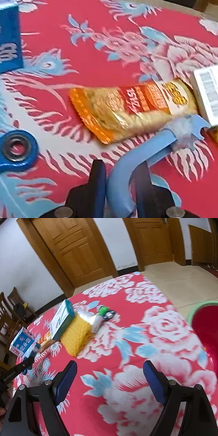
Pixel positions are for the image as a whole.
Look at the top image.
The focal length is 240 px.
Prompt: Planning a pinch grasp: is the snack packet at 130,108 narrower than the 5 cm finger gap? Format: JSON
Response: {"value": true}

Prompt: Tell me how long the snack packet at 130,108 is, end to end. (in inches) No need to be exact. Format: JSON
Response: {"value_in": 4}

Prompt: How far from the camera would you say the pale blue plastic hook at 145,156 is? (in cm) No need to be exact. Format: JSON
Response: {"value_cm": 12}

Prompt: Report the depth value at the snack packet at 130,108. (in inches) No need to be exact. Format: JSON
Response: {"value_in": 7}

